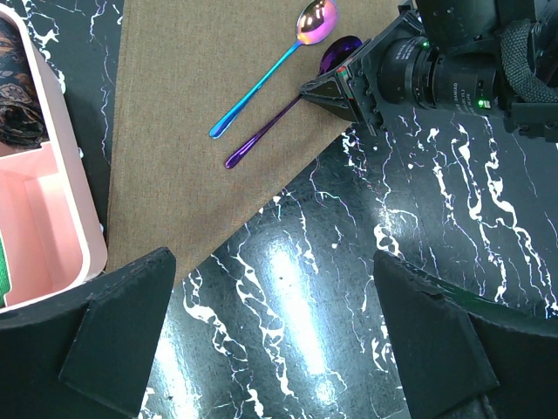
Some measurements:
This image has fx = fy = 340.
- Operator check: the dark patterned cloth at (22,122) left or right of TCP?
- left
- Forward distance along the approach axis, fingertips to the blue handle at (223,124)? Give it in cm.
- 22.8 cm
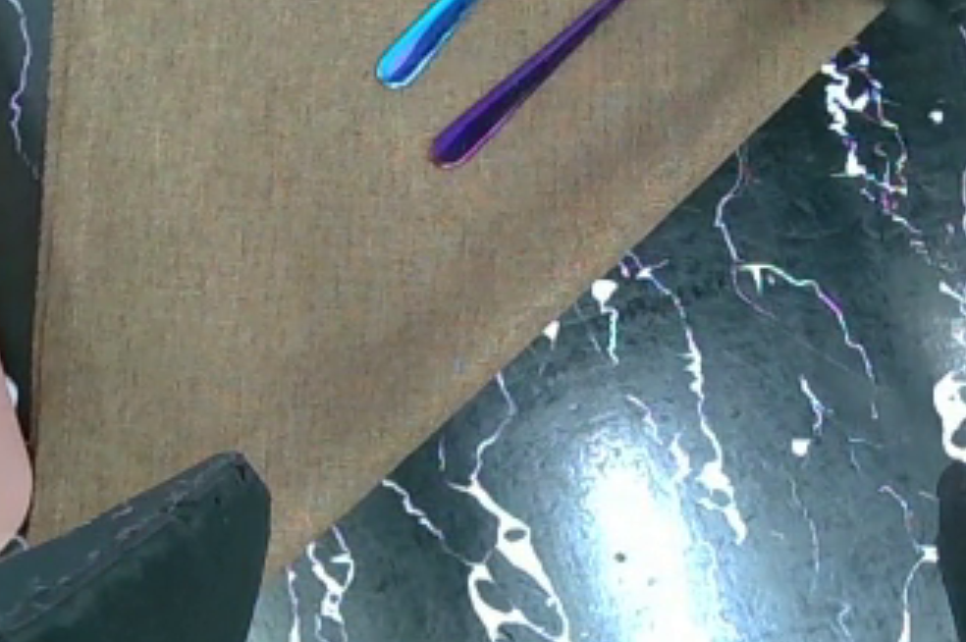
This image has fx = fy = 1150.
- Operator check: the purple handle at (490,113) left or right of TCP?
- left
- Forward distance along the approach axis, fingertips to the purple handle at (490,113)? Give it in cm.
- 21.0 cm
